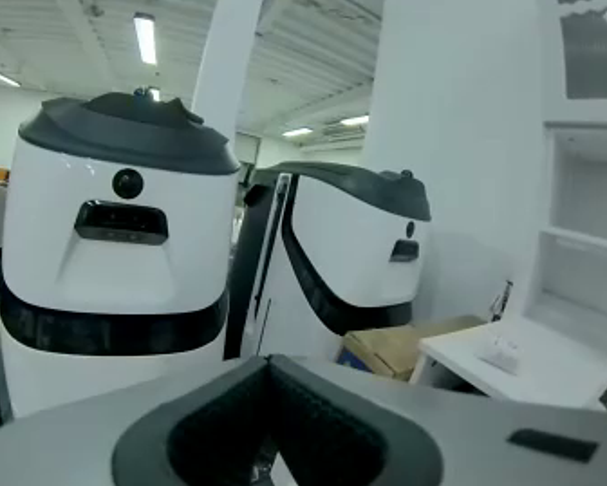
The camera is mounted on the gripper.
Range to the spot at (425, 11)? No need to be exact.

111 centimetres

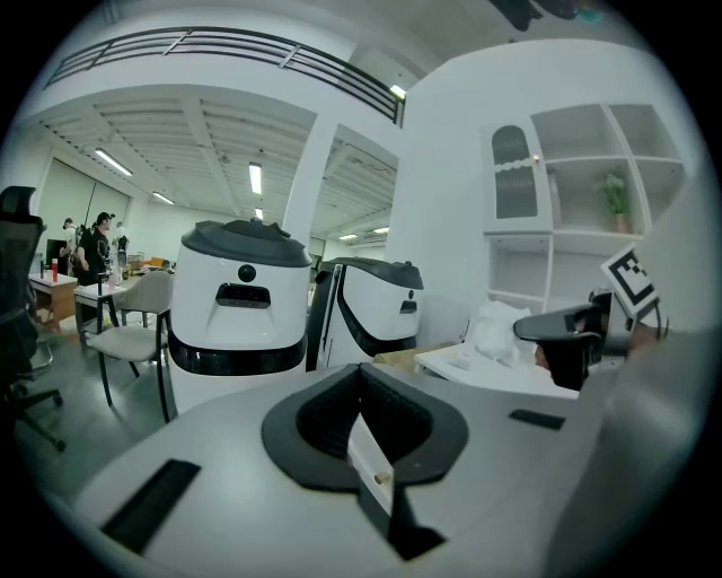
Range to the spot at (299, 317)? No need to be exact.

61 centimetres

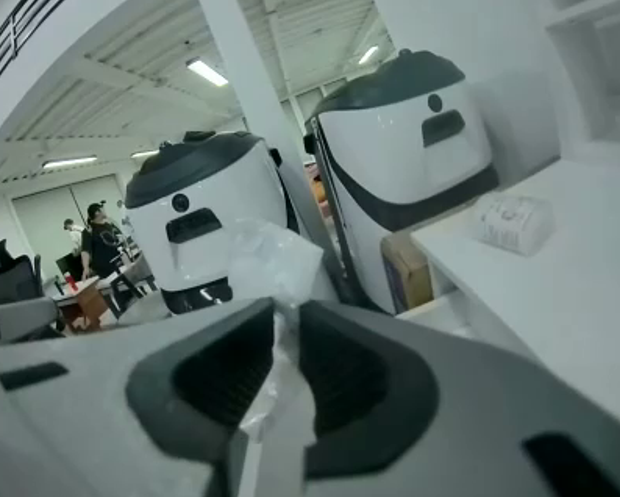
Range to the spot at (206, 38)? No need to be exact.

182 centimetres

